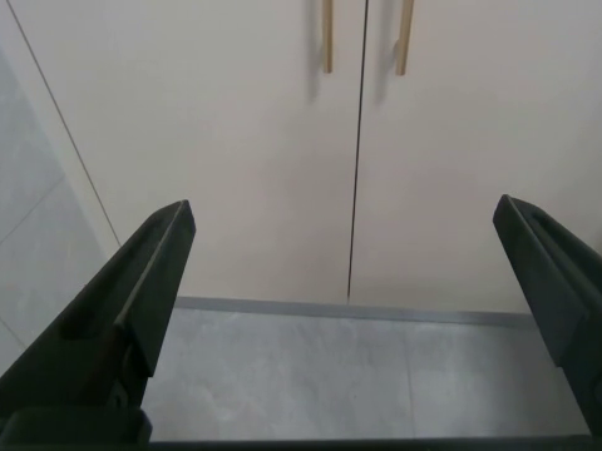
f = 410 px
What depth would a depth sensor at the camera report for the cabinet doors at (x=349, y=138)?
In this image, the depth of the cabinet doors at (x=349, y=138) is roughly 0.506 metres.
I need to know if the point at (x=415, y=416) is closer than 1 metre to the camera.
Yes.
Need the camera-distance difference: the point at (x=496, y=335) minus the point at (x=280, y=217).
Relative to the point at (x=280, y=217), the point at (x=496, y=335) is further back by 0.181 metres.
